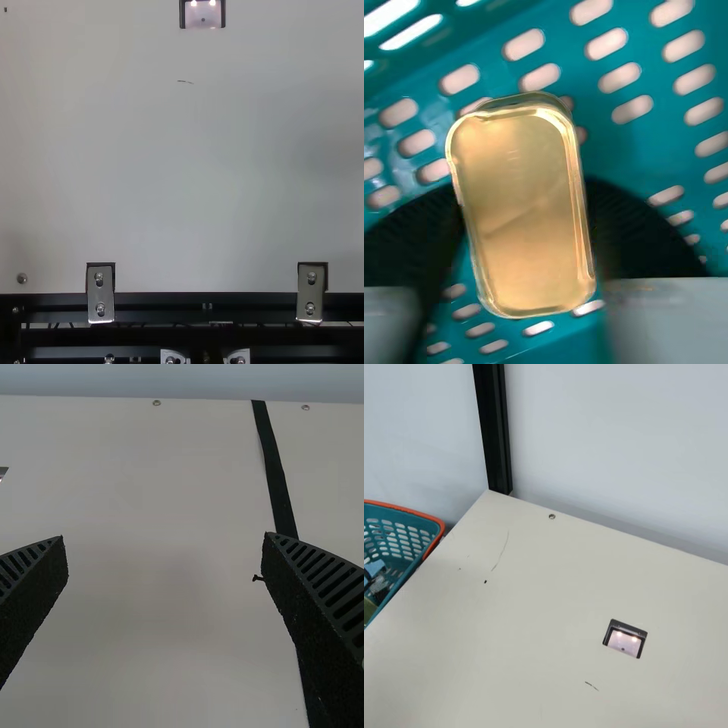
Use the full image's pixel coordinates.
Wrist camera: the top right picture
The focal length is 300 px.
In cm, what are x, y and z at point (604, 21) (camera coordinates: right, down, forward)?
(2.9, -7.8, 14.1)

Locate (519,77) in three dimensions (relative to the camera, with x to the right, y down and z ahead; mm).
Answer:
(-13, -53, 150)

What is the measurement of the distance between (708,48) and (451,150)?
0.438 ft

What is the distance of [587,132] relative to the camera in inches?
6.28

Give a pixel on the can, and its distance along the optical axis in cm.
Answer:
(521, 215), 11.3 cm

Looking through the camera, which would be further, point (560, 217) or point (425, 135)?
point (425, 135)

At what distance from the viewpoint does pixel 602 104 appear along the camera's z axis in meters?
0.154

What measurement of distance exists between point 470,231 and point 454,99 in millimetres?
74

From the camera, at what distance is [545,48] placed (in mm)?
145

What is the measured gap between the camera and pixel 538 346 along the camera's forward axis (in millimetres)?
209

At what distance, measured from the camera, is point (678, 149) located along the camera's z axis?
0.163 metres

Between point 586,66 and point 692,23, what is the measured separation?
2.16 inches

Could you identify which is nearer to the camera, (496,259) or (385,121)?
(496,259)

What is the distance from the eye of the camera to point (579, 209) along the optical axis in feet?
0.370

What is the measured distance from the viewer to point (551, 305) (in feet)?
0.438

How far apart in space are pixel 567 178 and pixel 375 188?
12.2cm

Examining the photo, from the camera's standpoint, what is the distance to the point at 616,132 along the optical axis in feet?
0.523

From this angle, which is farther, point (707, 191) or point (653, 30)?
point (707, 191)
